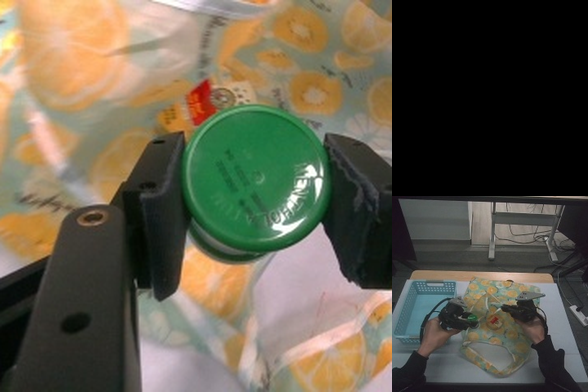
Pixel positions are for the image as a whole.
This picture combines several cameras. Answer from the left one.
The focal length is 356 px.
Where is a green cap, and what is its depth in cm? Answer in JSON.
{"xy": [255, 173], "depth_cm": 8.5}
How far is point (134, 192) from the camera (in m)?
0.072
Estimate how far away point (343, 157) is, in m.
0.083
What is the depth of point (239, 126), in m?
0.088
